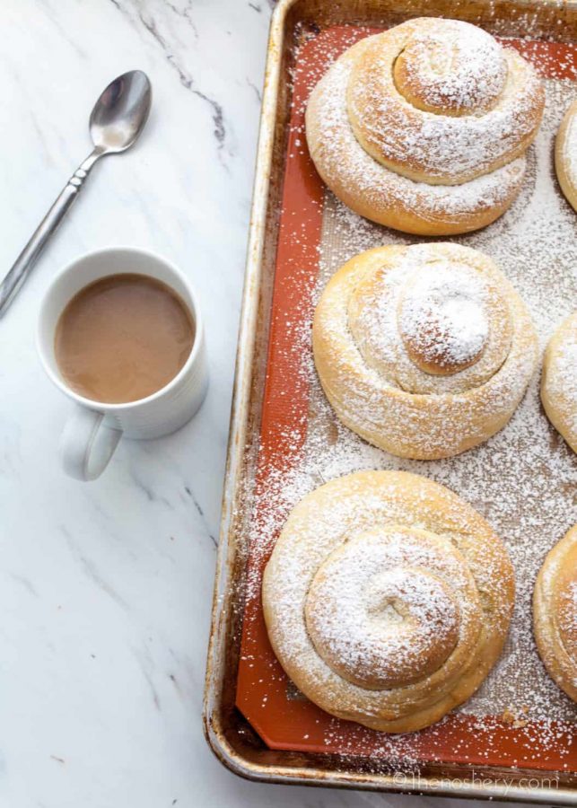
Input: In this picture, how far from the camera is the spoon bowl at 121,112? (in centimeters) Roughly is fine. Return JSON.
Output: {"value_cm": 71}
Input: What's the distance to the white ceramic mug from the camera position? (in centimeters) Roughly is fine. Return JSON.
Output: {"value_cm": 61}
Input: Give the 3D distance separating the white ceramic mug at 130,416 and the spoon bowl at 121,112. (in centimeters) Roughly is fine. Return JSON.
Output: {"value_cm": 21}
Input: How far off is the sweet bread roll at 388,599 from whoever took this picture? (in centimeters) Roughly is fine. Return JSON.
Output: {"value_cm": 58}
